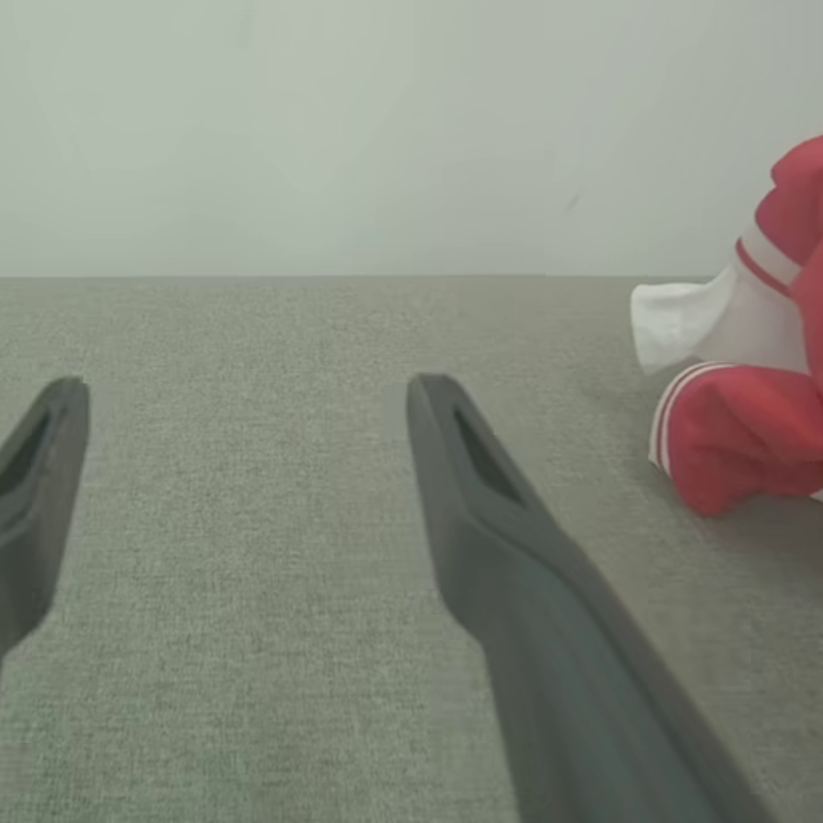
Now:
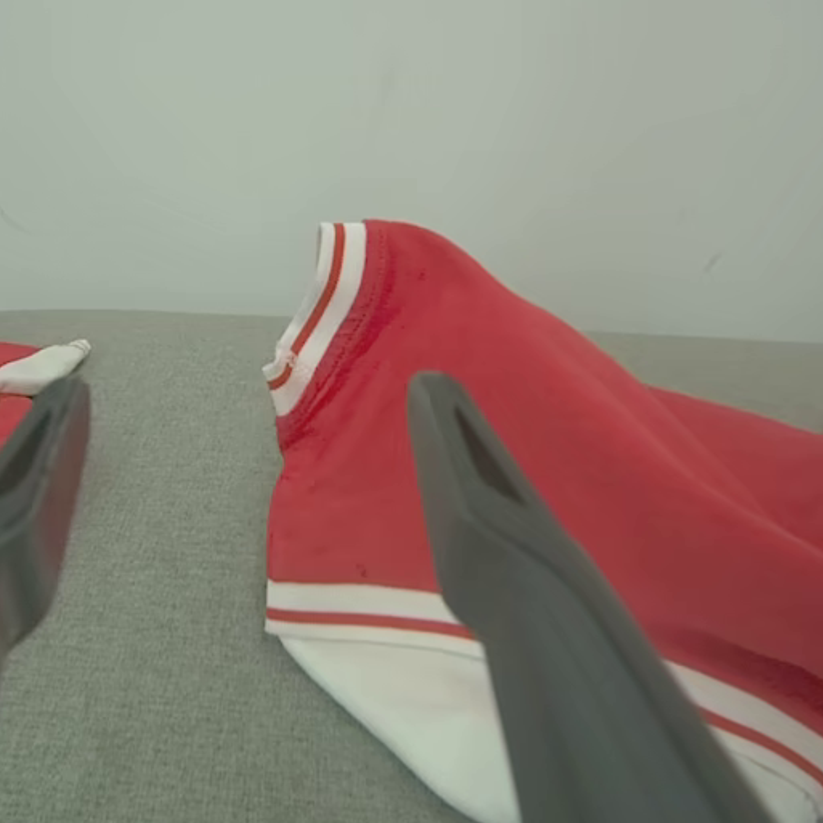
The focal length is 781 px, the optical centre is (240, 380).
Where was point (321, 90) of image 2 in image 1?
[165, 36]
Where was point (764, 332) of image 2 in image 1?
[616, 269]
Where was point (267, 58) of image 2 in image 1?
[105, 3]
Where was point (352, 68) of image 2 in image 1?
[195, 12]
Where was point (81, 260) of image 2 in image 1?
out of view
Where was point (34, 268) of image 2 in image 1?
out of view
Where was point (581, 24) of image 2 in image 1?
out of view
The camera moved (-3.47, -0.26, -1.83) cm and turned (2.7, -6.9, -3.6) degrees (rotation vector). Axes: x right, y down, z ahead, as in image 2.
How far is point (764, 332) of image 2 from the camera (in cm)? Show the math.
In image 1: (616, 269)
Lens distortion: too large to triangulate
Estimated depth ~ 65.2 cm
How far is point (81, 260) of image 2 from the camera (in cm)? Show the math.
In image 1: out of view, so can't triangulate
Estimated depth ~ 70.5 cm
